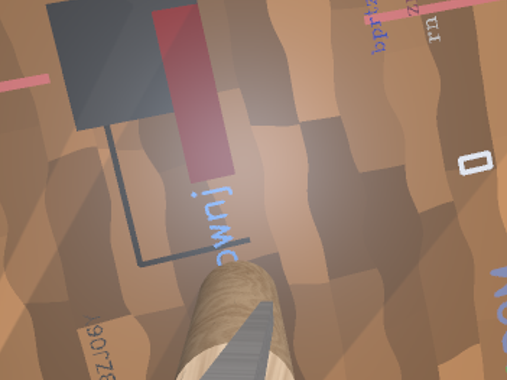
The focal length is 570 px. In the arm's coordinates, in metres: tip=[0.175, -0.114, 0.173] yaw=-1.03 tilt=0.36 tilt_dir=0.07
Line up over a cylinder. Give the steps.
Cylinder: at (215, 328)
Where the gripper would land: (339, 232)
Offset right in the picture ≈ -0.044 m
Offset up in the picture ≈ -0.011 m
Picture right, in the arm's axes = (cos(yaw), sin(yaw)) = (cos(-1.03), sin(-1.03)) = (0.515, -0.857)
Picture up, in the arm's axes = (-sin(yaw), cos(yaw)) = (0.857, 0.515)
Move = offset right × picture right + offset up × picture up = -0.044 × (0.515, -0.857) + (-0.011) × (0.857, 0.515) = (-0.032, 0.032) m
Target = tip + move = (0.175, -0.114) + (-0.032, 0.032) = (0.143, -0.082) m
Length of the move = √((-0.032)² + 0.032²) = 0.045 m
Already lined up (within 0.02 m)? 0.045 ≥ 0.02, so no
